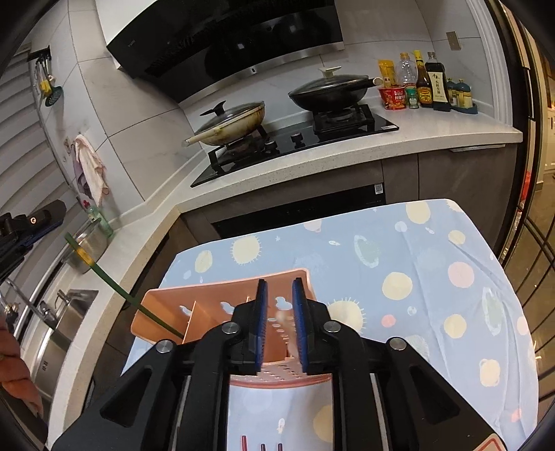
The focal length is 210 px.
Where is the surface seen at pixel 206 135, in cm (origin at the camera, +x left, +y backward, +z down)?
(26.4, -69.5, -35.5)

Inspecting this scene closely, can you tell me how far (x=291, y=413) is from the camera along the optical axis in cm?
18.2

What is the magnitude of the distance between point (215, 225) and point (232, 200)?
13.7 cm

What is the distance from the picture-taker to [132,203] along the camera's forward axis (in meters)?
0.71

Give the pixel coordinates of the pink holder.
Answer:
(208,298)

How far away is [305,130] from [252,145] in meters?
0.22

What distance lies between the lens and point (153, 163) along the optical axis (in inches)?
30.06

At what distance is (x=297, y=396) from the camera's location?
7.84 inches

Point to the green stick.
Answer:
[114,288]

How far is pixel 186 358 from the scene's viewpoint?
64 mm

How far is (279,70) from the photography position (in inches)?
32.53

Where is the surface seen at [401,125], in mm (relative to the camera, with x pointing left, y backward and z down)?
(-404, -562, -356)

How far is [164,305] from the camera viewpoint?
214 mm

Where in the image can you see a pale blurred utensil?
(283, 321)

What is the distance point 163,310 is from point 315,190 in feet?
1.68

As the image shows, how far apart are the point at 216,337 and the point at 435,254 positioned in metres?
0.33

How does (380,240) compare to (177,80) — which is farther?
(177,80)

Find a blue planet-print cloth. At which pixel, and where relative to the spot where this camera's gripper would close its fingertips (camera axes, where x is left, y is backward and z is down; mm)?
[416, 278], offset (-196, -129, 28)

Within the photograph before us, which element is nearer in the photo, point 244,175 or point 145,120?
point 244,175

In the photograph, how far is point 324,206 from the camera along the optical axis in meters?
0.65

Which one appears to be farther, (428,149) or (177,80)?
(177,80)
